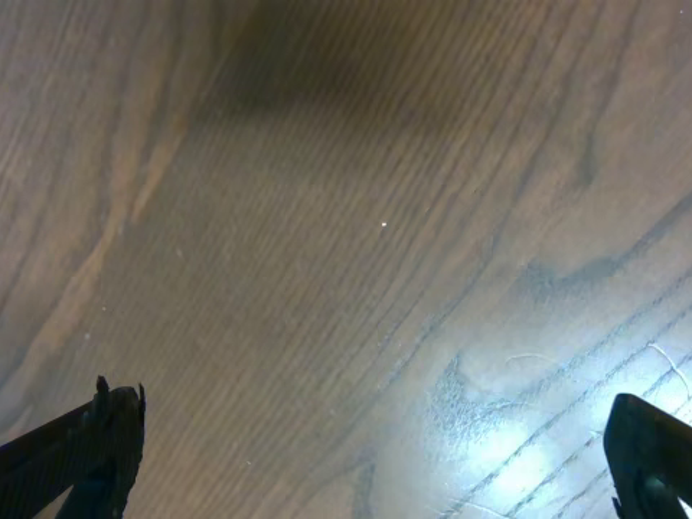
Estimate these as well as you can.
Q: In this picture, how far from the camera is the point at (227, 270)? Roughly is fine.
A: 0.25 meters
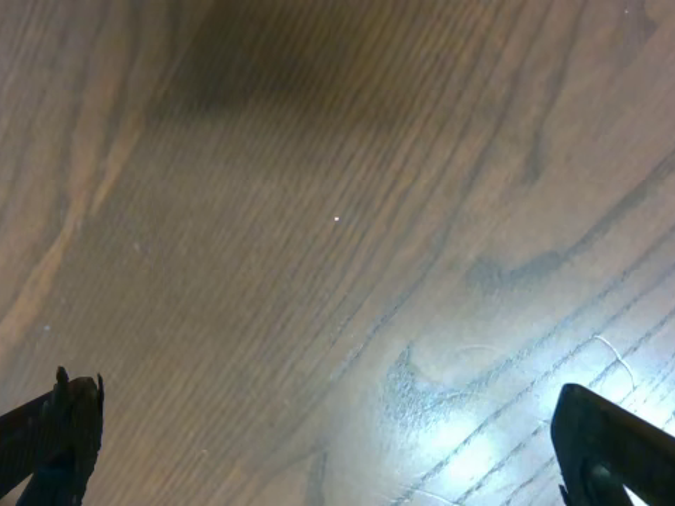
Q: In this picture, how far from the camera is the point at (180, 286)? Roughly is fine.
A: 0.25 meters
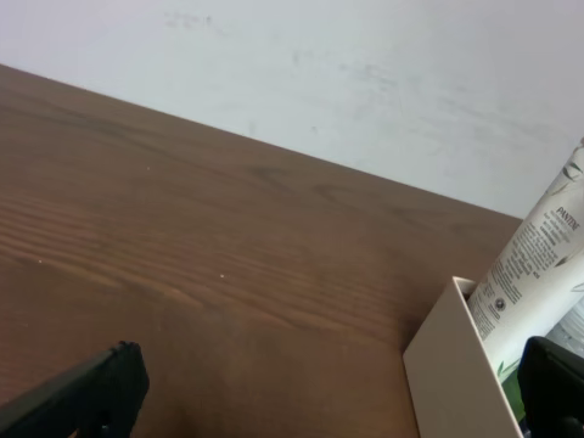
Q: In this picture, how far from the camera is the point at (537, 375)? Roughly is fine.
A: 0.08 meters
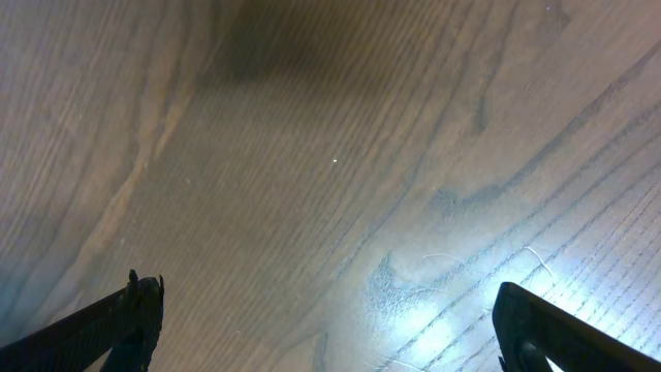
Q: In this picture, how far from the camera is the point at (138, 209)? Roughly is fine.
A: 0.27 meters
